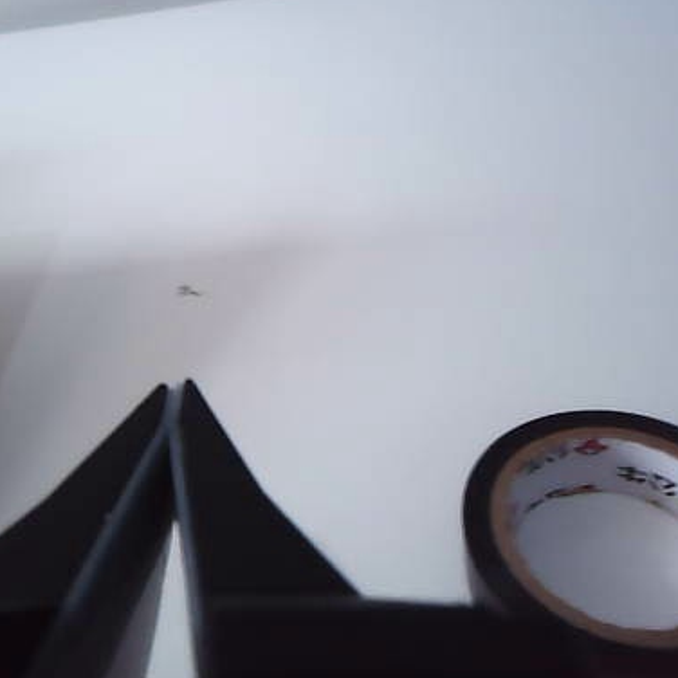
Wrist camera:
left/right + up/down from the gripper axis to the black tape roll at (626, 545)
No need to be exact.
10 centimeters right; 6 centimeters down
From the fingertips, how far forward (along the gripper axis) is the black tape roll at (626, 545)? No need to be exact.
3 centimeters
